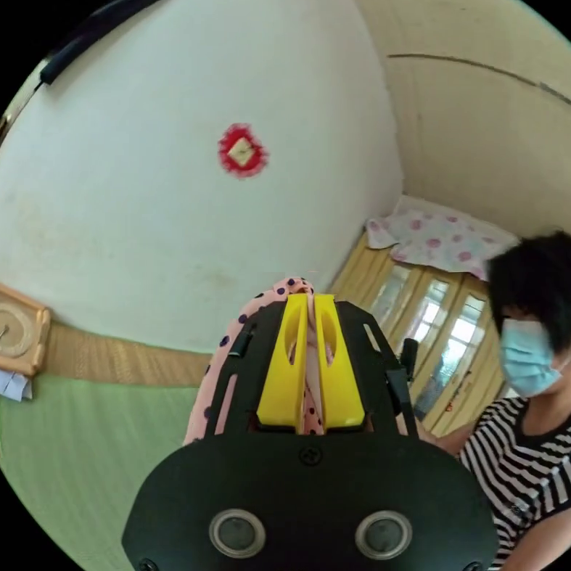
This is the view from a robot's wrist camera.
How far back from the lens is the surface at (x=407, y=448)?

3.9 cm

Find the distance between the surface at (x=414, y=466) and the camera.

3.4 cm

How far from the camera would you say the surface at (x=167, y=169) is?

66.3 cm

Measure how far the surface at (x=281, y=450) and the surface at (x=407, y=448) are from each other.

3.6 cm

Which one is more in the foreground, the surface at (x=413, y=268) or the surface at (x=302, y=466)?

The surface at (x=302, y=466)

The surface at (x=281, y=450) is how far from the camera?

4.5 cm

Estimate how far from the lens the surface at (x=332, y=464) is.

4.0 cm

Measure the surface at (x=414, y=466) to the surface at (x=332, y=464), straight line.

2.3 cm

